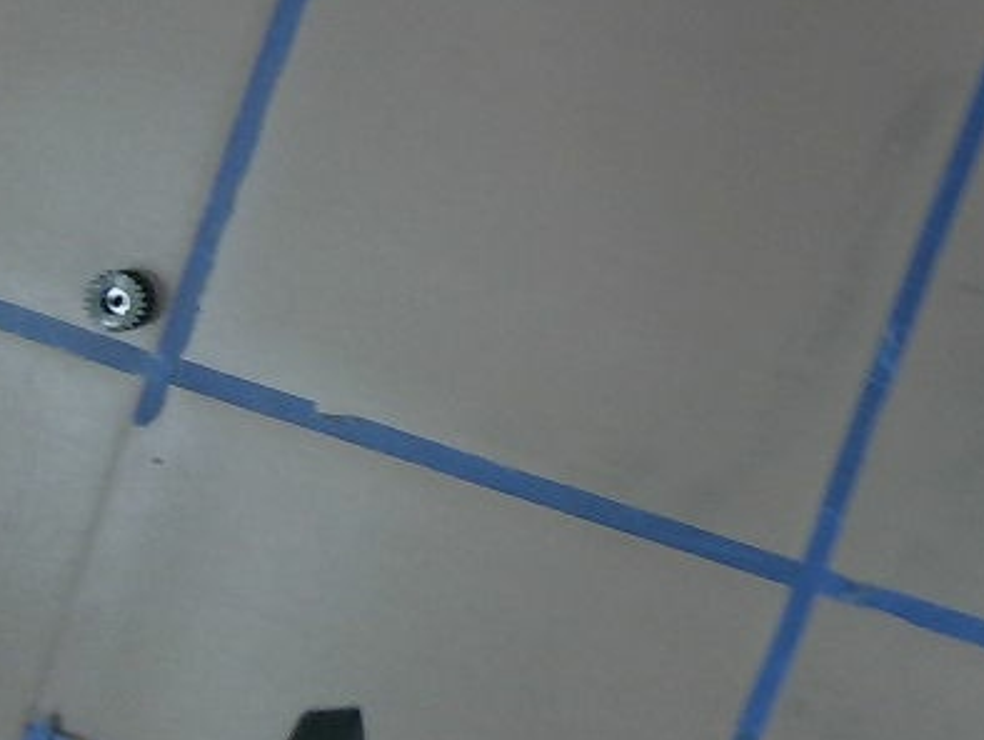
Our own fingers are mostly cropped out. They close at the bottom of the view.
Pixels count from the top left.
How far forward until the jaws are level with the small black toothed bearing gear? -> 25.4cm
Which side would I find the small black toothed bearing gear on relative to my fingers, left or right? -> left
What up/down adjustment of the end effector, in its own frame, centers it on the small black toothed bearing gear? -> 3.4cm up
